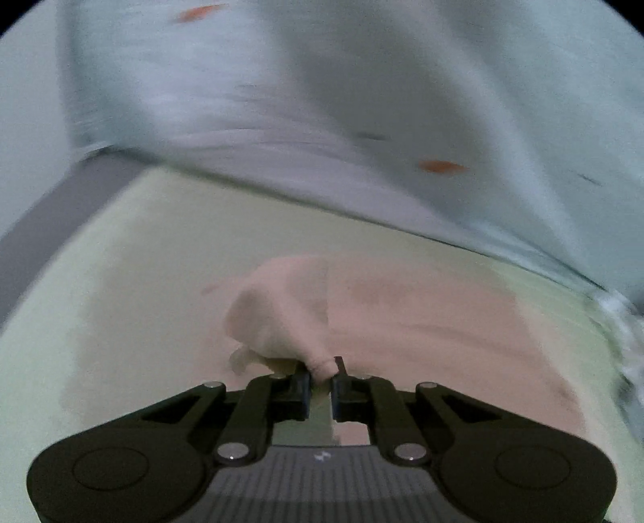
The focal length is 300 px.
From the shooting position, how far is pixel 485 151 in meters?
0.364

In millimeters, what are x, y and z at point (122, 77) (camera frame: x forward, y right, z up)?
(342, -362, 388)

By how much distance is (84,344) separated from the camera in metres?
0.236

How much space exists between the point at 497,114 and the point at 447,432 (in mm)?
443

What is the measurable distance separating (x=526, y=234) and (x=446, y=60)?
0.326m

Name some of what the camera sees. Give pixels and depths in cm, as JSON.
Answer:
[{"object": "pale green mat", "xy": [141, 262], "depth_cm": 32.1}, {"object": "pink garment", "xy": [402, 322], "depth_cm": 35.1}]

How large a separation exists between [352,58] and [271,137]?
17.9 centimetres

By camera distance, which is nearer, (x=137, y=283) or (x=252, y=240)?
(x=137, y=283)

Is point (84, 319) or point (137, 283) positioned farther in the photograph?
point (137, 283)

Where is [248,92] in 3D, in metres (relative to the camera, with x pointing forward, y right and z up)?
(0.382, -0.115, 0.310)

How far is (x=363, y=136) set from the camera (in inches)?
16.47

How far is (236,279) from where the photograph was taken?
1.112 ft

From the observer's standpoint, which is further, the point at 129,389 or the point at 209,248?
the point at 209,248

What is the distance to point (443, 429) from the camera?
2.75 inches

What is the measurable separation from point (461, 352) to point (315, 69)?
0.439m

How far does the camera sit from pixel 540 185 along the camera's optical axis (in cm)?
36.6

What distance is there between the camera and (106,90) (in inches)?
14.36

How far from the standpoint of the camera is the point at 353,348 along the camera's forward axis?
0.312m
